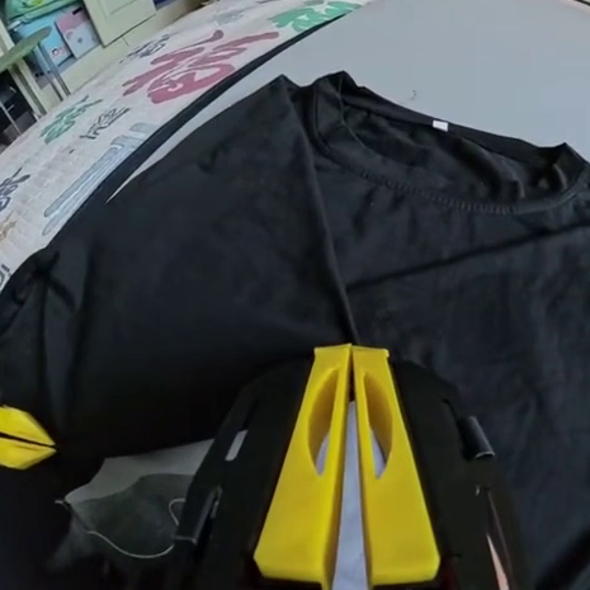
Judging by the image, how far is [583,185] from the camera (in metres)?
0.292

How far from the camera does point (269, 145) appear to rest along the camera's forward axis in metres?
0.386

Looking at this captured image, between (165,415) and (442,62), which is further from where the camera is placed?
(442,62)

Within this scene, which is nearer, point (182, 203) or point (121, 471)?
point (121, 471)

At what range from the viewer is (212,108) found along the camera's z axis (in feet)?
1.619

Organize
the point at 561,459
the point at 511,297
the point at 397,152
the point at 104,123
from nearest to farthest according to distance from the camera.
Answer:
1. the point at 561,459
2. the point at 511,297
3. the point at 397,152
4. the point at 104,123

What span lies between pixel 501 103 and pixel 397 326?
0.371 m

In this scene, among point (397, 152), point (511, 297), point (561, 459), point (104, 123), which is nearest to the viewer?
point (561, 459)

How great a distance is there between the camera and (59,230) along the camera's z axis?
1.404ft

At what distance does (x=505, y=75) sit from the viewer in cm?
43.8

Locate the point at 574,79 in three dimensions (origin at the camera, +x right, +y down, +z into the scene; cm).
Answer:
(44.2, -39.0, 43.0)

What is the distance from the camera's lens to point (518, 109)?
0.382 m

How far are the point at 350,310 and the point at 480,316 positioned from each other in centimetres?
9.9

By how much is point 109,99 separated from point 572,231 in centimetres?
82.4

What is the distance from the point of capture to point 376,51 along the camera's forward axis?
0.517 metres

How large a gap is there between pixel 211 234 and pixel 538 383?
11.88 inches

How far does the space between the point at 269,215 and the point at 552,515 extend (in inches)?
13.00

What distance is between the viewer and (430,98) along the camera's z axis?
0.414m

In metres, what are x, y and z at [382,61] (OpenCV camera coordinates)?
(0.123, -0.370, 0.493)

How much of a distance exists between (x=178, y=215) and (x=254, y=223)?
0.086 meters

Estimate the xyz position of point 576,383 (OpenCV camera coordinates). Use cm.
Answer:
(20.3, 5.8, 20.1)

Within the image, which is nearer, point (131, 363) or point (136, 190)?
point (131, 363)

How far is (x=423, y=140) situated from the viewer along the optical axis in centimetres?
36.0
